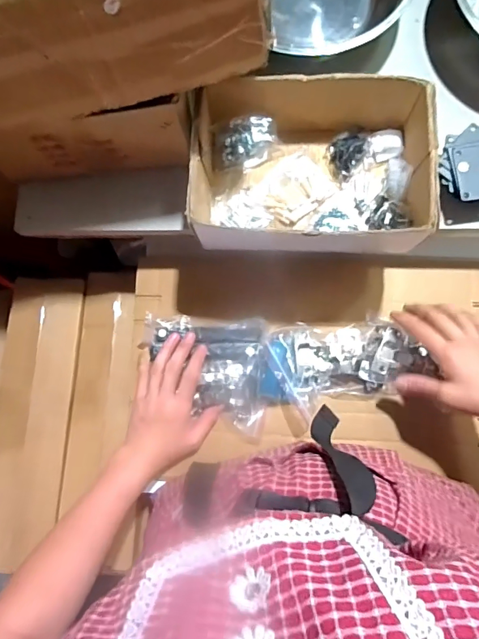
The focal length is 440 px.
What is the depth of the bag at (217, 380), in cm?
57.9
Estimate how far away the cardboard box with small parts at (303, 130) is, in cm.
49.8
